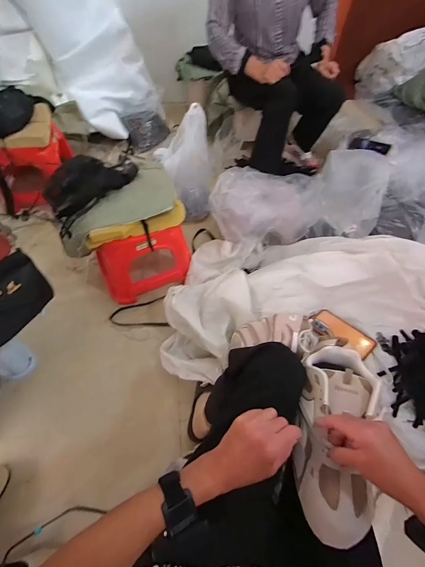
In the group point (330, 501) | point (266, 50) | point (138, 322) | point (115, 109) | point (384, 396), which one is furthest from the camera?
point (115, 109)

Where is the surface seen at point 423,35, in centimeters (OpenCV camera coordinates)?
(121.9, -143.4, 163.7)

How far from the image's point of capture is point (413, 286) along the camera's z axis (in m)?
0.73

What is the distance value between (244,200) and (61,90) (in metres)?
1.14

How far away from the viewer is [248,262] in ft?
3.41

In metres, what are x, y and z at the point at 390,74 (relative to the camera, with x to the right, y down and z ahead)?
(1.164, -1.364, 1.853)

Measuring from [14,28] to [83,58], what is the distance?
33.5 centimetres

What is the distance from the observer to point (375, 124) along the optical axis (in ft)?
5.48

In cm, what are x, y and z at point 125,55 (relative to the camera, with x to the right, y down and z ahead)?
(-41.5, -108.4, 134.7)

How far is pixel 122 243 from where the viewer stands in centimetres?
83.6

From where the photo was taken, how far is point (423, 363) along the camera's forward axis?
0.71m

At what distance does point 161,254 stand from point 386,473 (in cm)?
88.0

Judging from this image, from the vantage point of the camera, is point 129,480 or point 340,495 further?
point 129,480

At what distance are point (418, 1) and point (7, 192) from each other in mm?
2526

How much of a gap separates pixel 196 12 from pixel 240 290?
1454mm

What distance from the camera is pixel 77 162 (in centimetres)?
80.1

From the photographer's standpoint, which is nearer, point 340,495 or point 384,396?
point 340,495

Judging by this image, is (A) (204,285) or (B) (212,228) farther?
(B) (212,228)

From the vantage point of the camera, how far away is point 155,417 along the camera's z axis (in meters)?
0.79

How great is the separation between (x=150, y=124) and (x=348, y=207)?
1040 millimetres

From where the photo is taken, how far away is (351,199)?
115.0 centimetres

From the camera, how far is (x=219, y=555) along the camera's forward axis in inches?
14.81

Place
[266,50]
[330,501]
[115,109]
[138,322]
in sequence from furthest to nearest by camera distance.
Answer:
[115,109] → [266,50] → [138,322] → [330,501]
